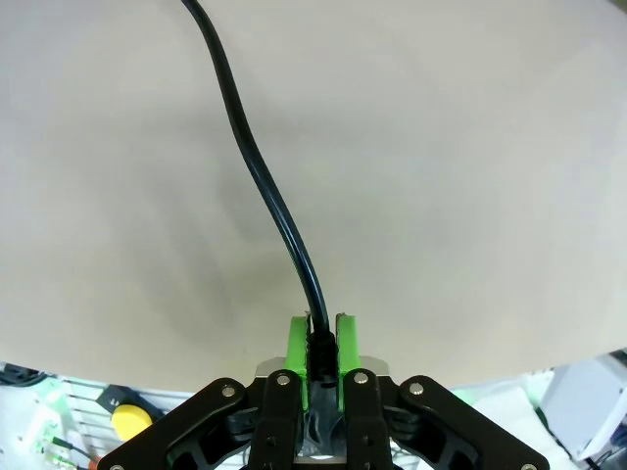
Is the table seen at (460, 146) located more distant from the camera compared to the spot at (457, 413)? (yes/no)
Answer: Yes
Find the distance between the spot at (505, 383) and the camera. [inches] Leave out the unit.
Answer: 19.4
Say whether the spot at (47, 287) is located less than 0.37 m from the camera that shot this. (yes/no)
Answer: Yes
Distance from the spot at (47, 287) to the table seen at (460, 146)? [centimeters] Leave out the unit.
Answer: 33.3
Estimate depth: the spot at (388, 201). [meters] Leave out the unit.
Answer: 0.240
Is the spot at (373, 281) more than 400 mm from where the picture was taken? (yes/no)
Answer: No
